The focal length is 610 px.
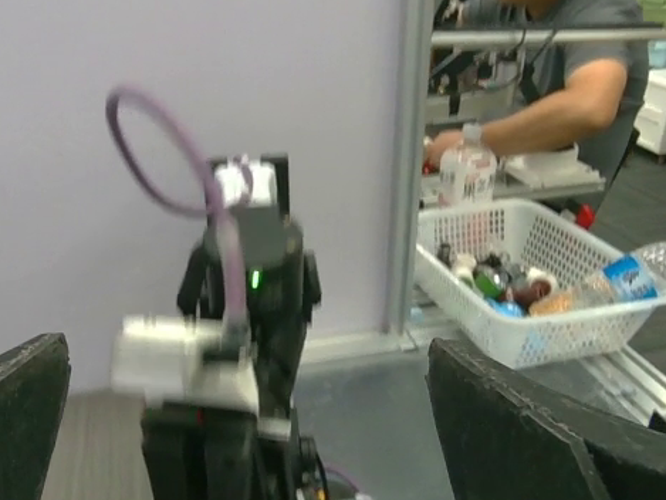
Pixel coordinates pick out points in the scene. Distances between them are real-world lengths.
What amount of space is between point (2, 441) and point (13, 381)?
0.037 feet

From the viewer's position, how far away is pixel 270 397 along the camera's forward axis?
345 mm

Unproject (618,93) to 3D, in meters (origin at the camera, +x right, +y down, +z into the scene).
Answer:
(0.556, -0.308, 1.295)

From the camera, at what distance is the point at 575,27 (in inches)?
36.65

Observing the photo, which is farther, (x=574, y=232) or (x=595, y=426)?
(x=574, y=232)

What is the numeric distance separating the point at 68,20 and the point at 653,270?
0.756 metres

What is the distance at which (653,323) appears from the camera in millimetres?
2497

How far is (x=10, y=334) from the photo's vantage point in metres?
0.760

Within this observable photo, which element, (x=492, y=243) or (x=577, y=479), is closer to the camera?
(x=577, y=479)

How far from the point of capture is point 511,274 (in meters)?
1.039

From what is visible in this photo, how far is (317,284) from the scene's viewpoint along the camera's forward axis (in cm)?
44.9

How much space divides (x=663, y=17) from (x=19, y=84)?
482.9cm

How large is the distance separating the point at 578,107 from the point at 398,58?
659 millimetres

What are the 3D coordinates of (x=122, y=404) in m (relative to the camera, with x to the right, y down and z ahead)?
(-0.275, 0.202, 0.769)

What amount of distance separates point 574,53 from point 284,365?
1239 mm

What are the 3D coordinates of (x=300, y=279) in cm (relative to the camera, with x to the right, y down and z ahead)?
(-2.0, 1.7, 35.0)

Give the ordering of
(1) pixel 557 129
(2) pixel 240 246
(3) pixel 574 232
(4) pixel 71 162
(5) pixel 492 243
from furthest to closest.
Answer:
(1) pixel 557 129 → (5) pixel 492 243 → (3) pixel 574 232 → (4) pixel 71 162 → (2) pixel 240 246

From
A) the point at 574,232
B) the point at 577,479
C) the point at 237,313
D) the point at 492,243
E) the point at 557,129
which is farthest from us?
the point at 557,129

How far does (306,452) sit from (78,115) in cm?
44.6

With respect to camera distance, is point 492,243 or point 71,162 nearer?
point 71,162

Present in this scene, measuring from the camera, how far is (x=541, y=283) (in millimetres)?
965

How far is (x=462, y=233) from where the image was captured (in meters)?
1.093

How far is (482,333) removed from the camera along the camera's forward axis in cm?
85.6
